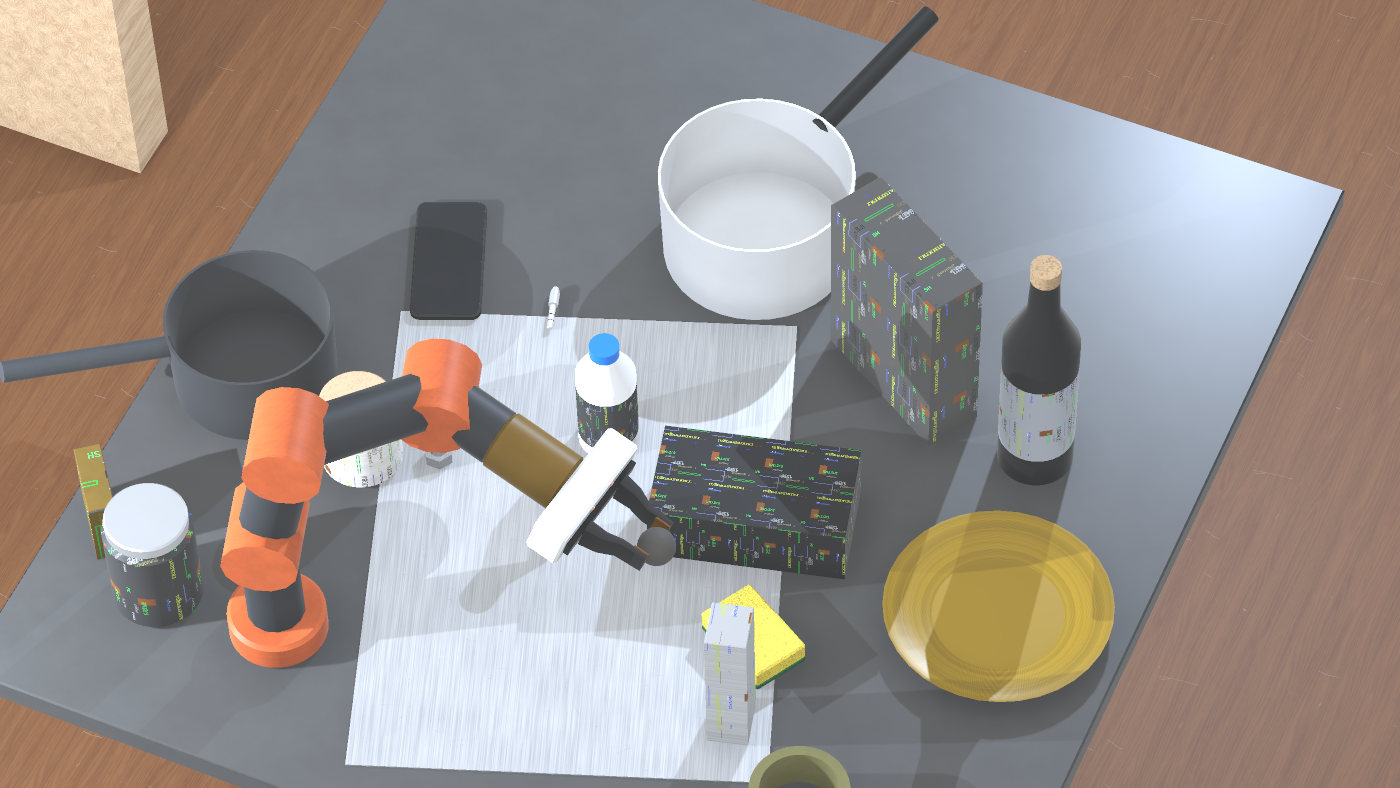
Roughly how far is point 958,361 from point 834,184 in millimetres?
321

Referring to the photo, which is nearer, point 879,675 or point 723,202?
point 879,675

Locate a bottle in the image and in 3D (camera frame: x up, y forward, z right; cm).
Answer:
(606, 392), at (0.1, 500.0, -9.2)

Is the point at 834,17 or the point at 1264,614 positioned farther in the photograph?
the point at 834,17

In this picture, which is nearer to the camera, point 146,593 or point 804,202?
point 146,593

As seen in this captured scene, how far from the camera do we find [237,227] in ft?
19.895

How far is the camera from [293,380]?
16.569 feet

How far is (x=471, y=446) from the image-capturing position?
4792 millimetres

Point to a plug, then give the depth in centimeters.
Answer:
(552, 306), 519.1 centimeters

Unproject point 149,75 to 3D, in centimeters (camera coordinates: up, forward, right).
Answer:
(37.7, 603.9, -65.1)

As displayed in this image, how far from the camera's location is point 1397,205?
6.053 m

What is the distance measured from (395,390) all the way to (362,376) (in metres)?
0.269

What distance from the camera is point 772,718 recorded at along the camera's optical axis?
192.86 inches

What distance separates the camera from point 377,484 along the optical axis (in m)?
5.073

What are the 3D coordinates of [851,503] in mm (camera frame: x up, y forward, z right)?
(-106, 4961, 147)

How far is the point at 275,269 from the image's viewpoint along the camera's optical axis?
5.147 meters

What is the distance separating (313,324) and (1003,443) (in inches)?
28.24

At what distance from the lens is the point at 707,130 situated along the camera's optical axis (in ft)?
17.148

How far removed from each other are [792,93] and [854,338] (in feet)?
1.206
